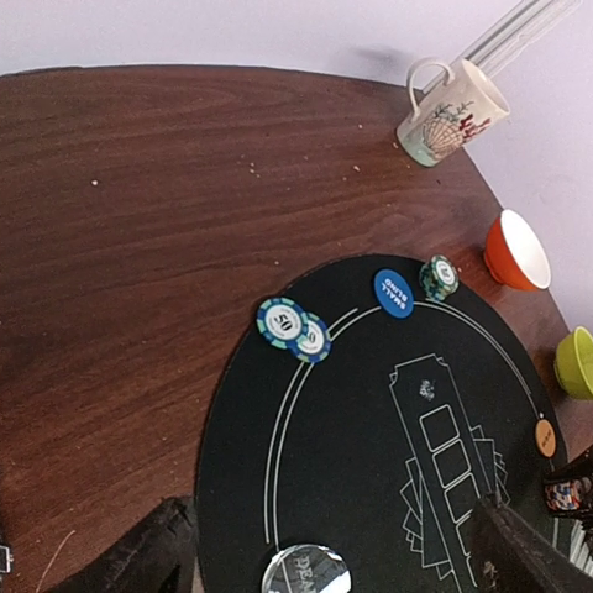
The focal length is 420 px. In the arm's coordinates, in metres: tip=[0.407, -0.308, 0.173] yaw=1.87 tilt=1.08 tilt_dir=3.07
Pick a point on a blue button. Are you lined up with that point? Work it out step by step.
Blue button: pixel (393, 290)
Spot straight below the gripper: (179, 516)
Offset right in the image ≈ 0.167 m
Offset up in the image ≈ 0.209 m
Image right, in the arm's axes = (cos(yaw), sin(yaw)) = (cos(1.87), sin(1.87)) = (-0.295, 0.956)
Image up, in the arm's axes = (-sin(yaw), cos(yaw)) = (-0.956, -0.295)
Move = offset right * image right + offset up * image up = 0.167 * (-0.295, 0.956) + 0.209 * (-0.956, -0.295) = (-0.249, 0.098) m
Goal = tip + move = (0.407, -0.308) + (-0.249, 0.098) = (0.158, -0.210) m
Length of the move = sqrt((-0.249)^2 + 0.098^2) = 0.268 m
Lined up (within 0.02 m)? 0.268 >= 0.02, so no
